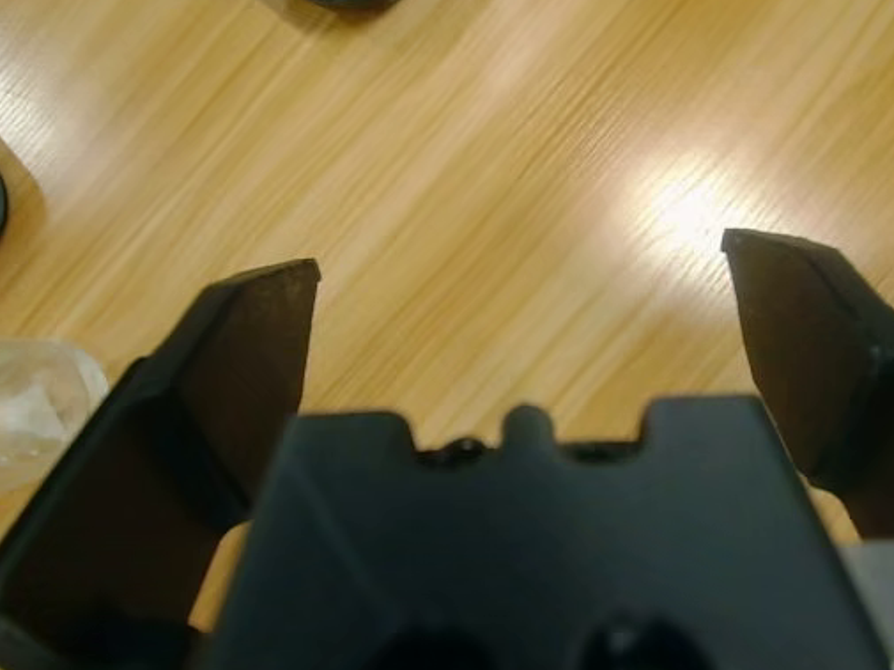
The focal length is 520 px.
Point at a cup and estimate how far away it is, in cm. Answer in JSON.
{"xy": [13, 410], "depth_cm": 20.5}
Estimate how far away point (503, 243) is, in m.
0.261
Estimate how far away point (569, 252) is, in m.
0.260
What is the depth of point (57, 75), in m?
0.262
